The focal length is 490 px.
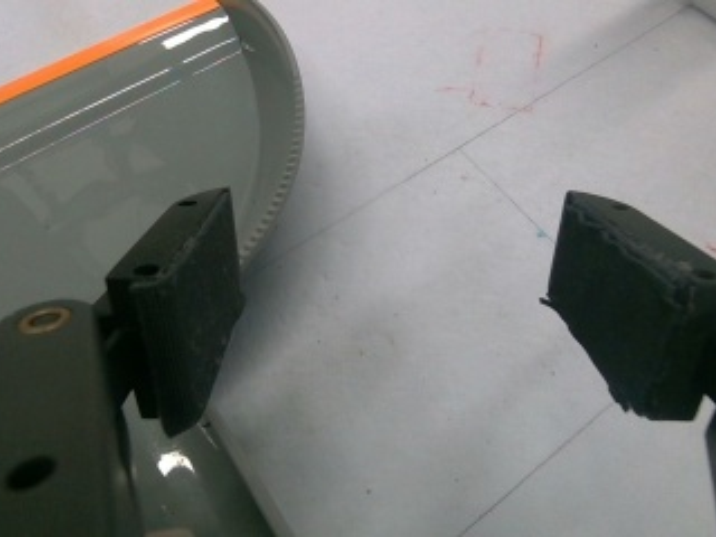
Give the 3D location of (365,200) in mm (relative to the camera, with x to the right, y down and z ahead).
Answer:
(3, -23, 167)

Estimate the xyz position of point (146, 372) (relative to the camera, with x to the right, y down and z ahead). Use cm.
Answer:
(-3.4, 1.7, 7.9)

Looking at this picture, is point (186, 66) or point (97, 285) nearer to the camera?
point (97, 285)

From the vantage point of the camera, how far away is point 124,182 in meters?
0.173

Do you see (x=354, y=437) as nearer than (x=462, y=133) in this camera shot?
Yes

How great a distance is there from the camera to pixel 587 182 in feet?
0.542

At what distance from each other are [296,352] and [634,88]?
0.523 feet

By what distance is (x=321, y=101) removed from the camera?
18.7 centimetres

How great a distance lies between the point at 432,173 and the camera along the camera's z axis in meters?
0.171

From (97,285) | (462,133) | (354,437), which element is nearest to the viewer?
(354,437)

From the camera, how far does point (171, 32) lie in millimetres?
200

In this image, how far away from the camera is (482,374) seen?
0.140 meters

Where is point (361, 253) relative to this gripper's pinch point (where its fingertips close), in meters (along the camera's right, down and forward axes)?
(-0.006, 0.000, 0.051)

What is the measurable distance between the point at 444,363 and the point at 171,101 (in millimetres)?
142

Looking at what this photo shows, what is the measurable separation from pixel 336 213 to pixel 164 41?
0.108m

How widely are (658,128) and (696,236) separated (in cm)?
4.5

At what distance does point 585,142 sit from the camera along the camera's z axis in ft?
0.566

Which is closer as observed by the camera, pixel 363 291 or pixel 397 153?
pixel 363 291

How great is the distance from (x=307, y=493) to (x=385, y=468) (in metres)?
0.022

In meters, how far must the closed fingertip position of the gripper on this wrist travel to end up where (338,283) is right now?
0.049

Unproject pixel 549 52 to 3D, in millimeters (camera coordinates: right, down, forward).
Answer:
(77, -87, 192)

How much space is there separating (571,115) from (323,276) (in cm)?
11.1

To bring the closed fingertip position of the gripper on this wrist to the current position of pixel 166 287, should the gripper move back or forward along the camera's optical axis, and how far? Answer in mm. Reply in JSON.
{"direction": "back", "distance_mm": 34}

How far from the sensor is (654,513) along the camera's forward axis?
12.1cm

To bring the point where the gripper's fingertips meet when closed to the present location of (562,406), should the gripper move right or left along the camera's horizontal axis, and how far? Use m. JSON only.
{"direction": "right", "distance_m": 0.051}

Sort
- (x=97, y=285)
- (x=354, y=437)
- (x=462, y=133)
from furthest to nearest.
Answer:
(x=462, y=133) > (x=97, y=285) > (x=354, y=437)

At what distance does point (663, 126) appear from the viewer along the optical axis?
0.174m
